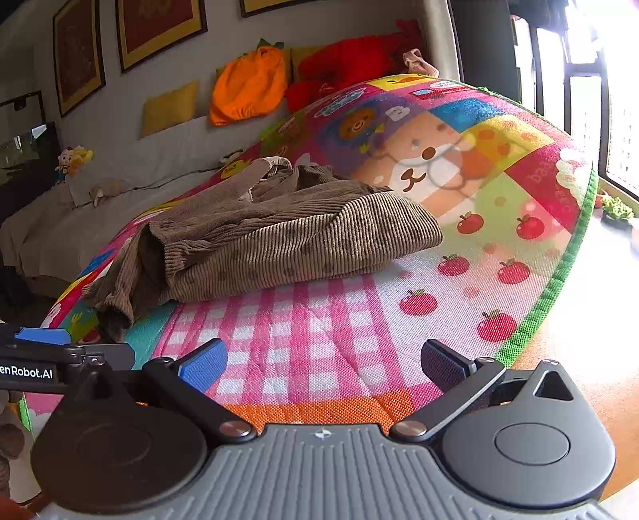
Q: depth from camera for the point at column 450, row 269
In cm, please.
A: 25.2 centimeters
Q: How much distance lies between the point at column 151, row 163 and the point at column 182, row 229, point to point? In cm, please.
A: 141.4 centimeters
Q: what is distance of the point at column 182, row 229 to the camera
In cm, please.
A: 25.0 centimeters
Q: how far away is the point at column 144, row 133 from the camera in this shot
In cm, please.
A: 135.5 centimeters
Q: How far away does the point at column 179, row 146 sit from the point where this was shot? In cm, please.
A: 123.3 centimeters
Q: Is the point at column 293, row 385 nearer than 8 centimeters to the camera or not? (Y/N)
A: N
